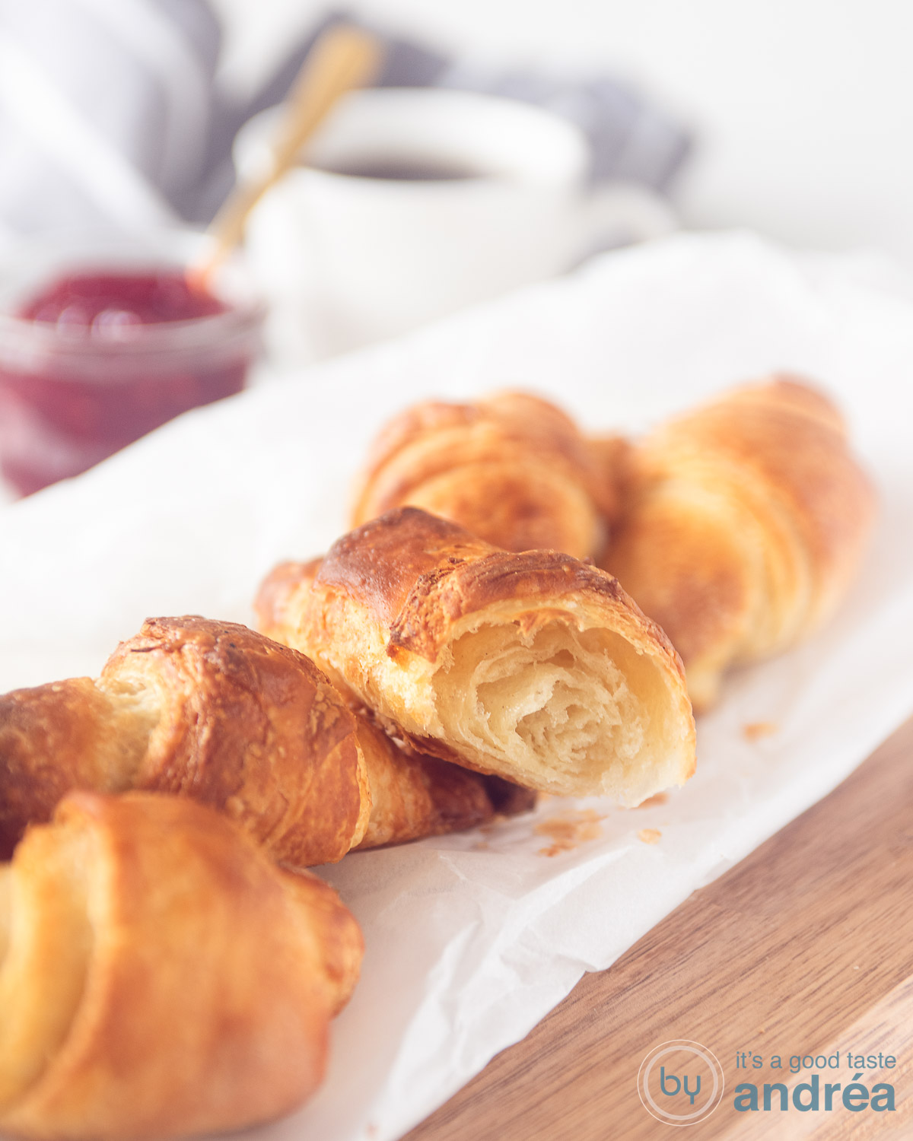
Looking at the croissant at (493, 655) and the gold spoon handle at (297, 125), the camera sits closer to the croissant.
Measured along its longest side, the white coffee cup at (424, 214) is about 11.3 centimeters.
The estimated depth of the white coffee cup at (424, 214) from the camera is 49.8 centimeters.
